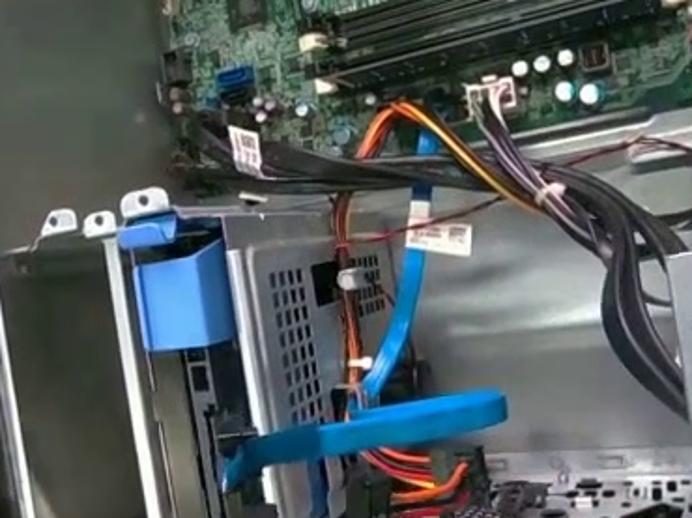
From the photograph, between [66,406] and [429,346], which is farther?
[429,346]

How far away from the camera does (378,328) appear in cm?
30.6

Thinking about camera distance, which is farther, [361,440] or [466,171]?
[466,171]

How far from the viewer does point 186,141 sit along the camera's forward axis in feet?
1.200

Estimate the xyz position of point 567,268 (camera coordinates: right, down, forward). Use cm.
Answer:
(9.7, 0.4, 32.9)

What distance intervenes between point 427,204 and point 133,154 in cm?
13.9

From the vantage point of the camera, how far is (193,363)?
0.221m

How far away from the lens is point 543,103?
0.307m

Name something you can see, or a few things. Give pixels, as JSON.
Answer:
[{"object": "blue data cable", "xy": [367, 436]}]

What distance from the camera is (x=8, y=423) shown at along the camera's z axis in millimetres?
233

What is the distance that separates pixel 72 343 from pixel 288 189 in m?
0.103

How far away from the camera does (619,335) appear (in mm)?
209

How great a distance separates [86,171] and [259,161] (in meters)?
0.074

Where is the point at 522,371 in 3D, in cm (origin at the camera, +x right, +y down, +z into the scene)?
(7.9, 5.1, 33.9)

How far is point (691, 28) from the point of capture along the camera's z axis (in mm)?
287

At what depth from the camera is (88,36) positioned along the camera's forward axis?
0.314 m

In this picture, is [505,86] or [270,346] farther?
[505,86]

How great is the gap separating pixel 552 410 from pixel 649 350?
14.0cm
